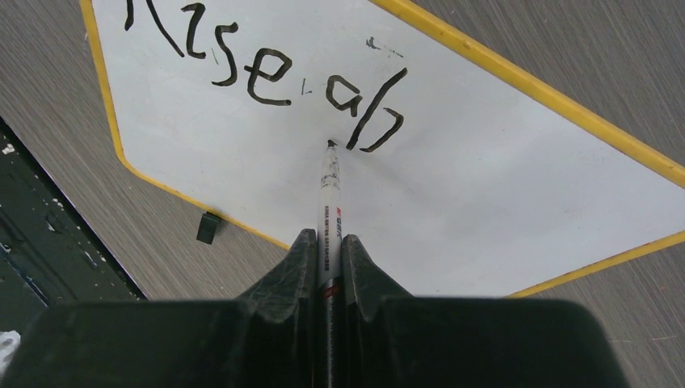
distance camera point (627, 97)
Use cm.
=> 33 cm
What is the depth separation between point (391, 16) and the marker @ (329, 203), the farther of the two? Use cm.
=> 2 cm
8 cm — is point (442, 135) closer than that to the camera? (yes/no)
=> No
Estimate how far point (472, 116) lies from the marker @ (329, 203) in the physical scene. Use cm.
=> 7 cm
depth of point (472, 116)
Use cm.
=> 15 cm
